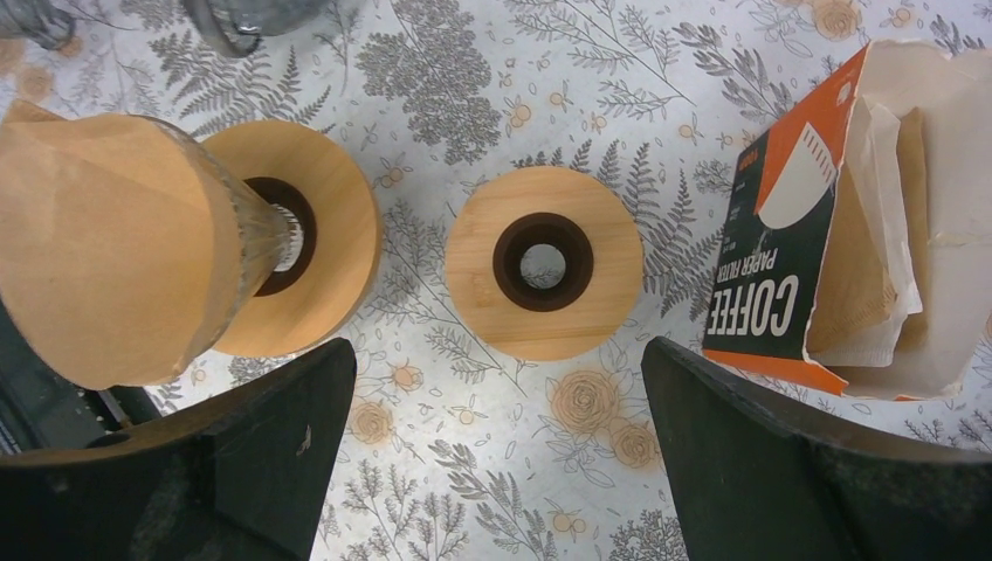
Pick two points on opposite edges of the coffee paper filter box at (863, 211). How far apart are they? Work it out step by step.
Real size ~ 14.4 cm
Edges: (837, 394), (888, 41)
Apparent size = sqrt((888 - 837)**2 + (394 - 41)**2) = 357 px
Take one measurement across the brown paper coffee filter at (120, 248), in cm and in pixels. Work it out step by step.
Real size ~ 9.2 cm
Edges: (120, 116), (120, 383)
Apparent size = 383 - 116 = 267 px
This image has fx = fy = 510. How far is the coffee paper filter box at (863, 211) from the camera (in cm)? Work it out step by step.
Depth = focal length * real size / apparent size = 510 * 14.4 / 357 = 20.6 cm
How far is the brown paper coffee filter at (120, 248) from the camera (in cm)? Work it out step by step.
Depth = focal length * real size / apparent size = 510 * 9.2 / 267 = 17.6 cm
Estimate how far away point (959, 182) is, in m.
0.206
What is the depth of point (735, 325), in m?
0.266
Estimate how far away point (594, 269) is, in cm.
30.5
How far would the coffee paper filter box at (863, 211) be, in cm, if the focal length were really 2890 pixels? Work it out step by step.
Depth = focal length * real size / apparent size = 2890 * 14.4 / 357 = 116.6 cm
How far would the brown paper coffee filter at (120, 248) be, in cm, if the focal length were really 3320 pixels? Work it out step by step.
Depth = focal length * real size / apparent size = 3320 * 9.2 / 267 = 114.4 cm
